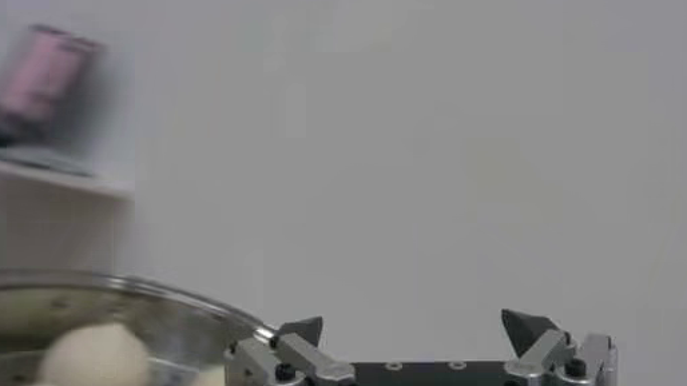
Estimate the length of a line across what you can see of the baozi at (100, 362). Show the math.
Actual size ≈ 7.6 cm
Edge pixels: (57, 341), (146, 384)
Size in pixels = √((146 - 57)² + (384 - 341)²) = 99 px
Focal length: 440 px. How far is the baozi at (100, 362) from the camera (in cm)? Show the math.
Depth = focal length × actual size / size in pixels = 440 × 7.6 / 99 = 33.8 cm
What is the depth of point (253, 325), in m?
0.442
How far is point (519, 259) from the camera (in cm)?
53.4
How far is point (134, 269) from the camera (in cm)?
85.0
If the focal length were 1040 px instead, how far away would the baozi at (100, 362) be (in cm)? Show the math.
Depth = focal length × actual size / size in pixels = 1040 × 7.6 / 99 = 79.8 cm
